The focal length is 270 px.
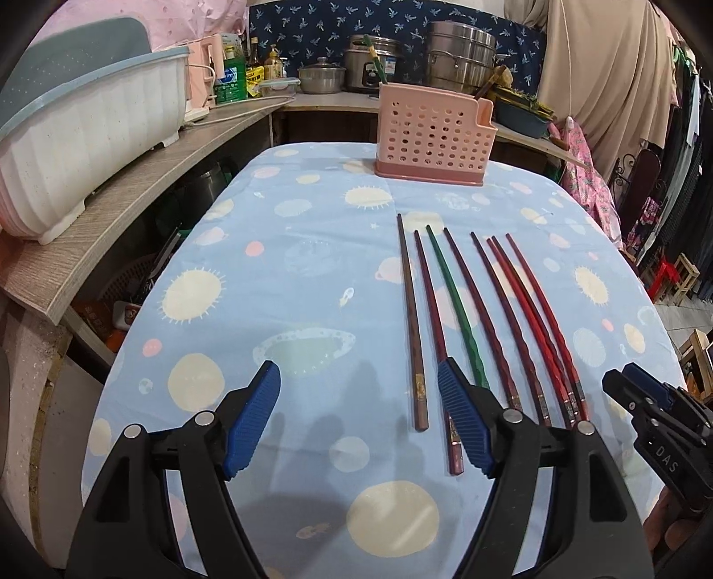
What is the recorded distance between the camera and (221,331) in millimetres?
198

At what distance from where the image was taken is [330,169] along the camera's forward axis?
15.80 inches

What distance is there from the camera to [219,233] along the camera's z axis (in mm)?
282

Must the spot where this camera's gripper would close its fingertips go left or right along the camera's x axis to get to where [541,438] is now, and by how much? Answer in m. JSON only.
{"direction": "right", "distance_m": 0.054}

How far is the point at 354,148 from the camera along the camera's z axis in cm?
47.9

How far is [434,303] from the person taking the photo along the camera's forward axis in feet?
0.735

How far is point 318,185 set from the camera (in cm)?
36.0

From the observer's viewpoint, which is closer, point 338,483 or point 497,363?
point 338,483

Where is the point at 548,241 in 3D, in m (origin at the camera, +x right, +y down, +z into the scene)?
(0.262, -0.065, 0.306)

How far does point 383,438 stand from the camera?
15.2 centimetres

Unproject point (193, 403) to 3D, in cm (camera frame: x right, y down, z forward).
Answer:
(-11.5, 8.1, 15.5)

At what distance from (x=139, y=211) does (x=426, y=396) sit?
0.341 m

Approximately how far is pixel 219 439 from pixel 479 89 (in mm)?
1164

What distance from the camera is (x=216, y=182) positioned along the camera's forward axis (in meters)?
0.582

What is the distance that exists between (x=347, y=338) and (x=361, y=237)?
12.3cm

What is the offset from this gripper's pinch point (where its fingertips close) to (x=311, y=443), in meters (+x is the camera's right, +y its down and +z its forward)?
(-0.028, 0.060, 0.017)

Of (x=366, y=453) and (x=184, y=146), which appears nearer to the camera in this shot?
(x=366, y=453)

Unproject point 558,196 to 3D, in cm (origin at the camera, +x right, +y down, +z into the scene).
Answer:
(41.6, -19.1, 43.1)

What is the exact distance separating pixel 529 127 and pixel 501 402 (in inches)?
39.09

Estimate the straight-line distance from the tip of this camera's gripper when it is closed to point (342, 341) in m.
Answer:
0.070

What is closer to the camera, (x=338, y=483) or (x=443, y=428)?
(x=338, y=483)

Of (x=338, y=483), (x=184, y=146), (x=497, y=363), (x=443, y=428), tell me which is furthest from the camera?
(x=184, y=146)

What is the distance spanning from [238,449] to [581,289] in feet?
1.173

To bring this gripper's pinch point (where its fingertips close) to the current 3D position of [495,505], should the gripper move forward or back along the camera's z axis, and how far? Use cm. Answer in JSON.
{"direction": "back", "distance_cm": 9.0}

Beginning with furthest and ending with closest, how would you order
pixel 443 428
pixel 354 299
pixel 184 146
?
pixel 184 146 → pixel 354 299 → pixel 443 428

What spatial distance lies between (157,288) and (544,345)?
369 millimetres

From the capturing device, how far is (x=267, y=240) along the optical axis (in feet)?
0.900
